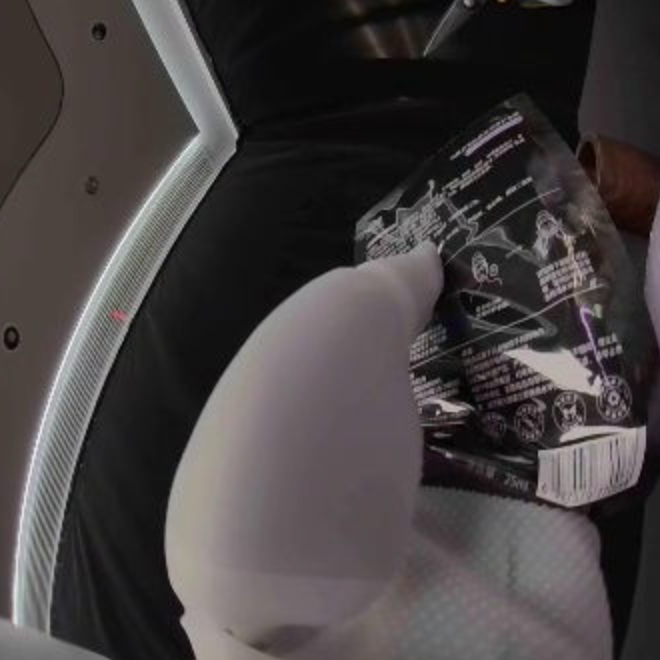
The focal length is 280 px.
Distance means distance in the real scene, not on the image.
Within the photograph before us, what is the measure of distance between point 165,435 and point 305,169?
99.6cm

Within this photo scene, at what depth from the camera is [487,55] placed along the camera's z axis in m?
0.718

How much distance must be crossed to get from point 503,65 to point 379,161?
0.603 m

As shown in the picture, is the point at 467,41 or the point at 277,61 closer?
the point at 467,41

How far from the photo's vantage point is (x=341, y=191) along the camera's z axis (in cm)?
97.8

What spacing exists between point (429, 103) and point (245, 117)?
1000mm

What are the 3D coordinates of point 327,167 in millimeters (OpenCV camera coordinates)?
(-22, -551, 1073)

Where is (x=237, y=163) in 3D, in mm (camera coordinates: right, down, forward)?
(-523, -723, 1350)

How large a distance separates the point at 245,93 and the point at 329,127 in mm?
511

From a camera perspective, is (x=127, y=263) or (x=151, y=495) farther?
(x=127, y=263)

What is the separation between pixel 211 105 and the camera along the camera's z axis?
1.197m

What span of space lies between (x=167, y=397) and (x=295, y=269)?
569 millimetres

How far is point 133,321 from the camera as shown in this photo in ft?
3.567

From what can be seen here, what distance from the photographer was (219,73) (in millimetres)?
1145

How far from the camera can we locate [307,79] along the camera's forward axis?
3.599 ft

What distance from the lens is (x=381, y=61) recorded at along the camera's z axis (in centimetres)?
93.0

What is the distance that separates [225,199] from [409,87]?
95.1cm

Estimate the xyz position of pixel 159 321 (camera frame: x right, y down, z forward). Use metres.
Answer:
(-0.713, -0.026, 1.022)

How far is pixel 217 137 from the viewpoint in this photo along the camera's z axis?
1294 millimetres

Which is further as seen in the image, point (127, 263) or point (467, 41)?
point (127, 263)

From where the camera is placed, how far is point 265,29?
93.9cm
